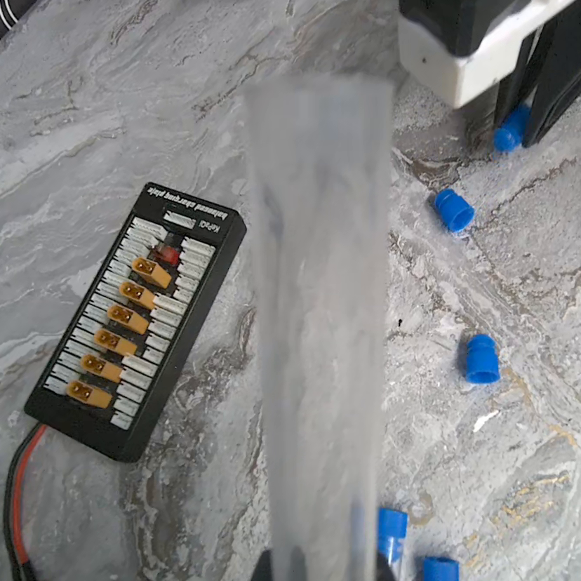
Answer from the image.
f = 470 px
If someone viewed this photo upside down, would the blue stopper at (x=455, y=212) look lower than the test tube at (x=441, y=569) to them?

yes

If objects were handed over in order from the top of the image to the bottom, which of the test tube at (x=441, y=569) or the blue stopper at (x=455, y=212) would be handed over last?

the test tube

